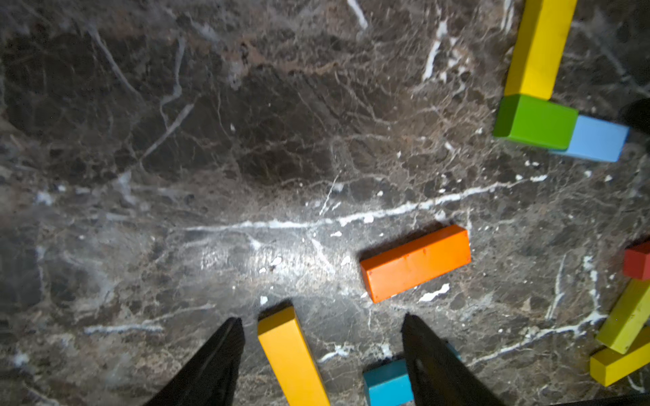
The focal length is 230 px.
* **gap fingertips the green block at pixel (533, 121) (cm):** 20.8
* **the yellow block at pixel (281, 337) along-axis offset from the jaw tips (cm):** 4.3
* **end effector tip to the orange block at pixel (438, 252) distance (cm):** 12.7
* **the yellow block at pixel (281, 337) lateral side vs the fingertips:** left
* **fingers-to-yellow block at pixel (281, 337) vertical offset, tool frame (cm; use signs: + is down):** 7.2
